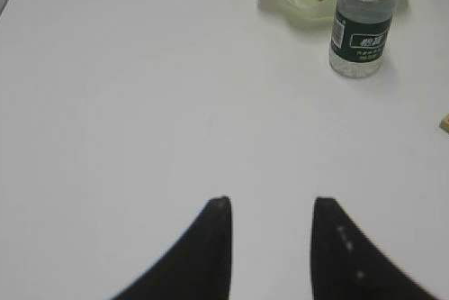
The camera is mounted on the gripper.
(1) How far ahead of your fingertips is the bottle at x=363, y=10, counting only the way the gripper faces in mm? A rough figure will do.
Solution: 335 millimeters
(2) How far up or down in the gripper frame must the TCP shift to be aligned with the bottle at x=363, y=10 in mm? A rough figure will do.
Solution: up: 14 millimeters
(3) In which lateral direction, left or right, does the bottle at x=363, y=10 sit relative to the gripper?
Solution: right
